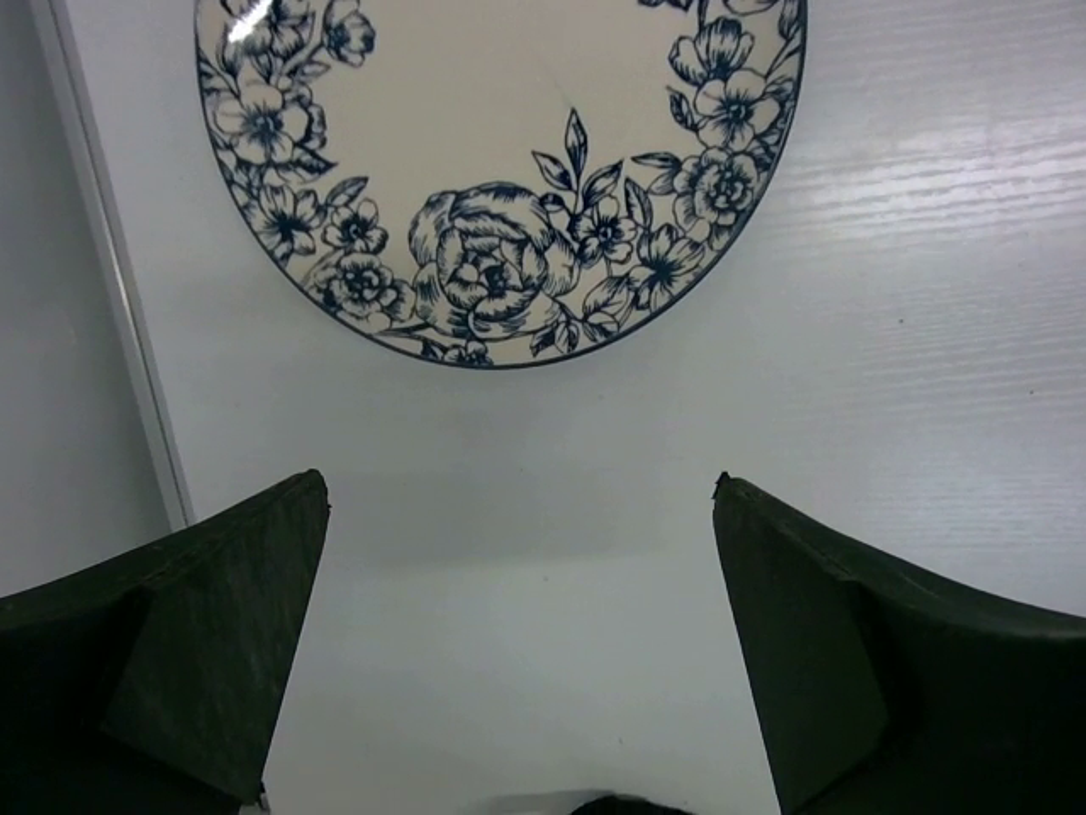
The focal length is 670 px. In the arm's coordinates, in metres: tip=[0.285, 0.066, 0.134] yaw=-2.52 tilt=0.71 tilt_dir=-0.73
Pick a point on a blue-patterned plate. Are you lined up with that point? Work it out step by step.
Blue-patterned plate: pixel (496, 182)
Spot straight below the gripper: (589, 397)
Error right in the picture ≈ -0.035 m
Error up in the picture ≈ 0.085 m
Picture right, in the arm's axes = (cos(yaw), sin(yaw)) = (cos(-2.52), sin(-2.52)) = (-0.813, -0.582)
Picture up, in the arm's axes = (-sin(yaw), cos(yaw)) = (0.582, -0.813)
Move = error right × picture right + error up × picture up = -0.035 × (-0.813, -0.582) + 0.085 × (0.582, -0.813) = (0.078, -0.049) m
Goal = tip + move = (0.285, 0.066) + (0.078, -0.049) = (0.363, 0.017) m
Length of the move = √(0.078² + (-0.049)²) = 0.092 m
Lined up (within 0.02 m)? 0.092 ≥ 0.02, so no
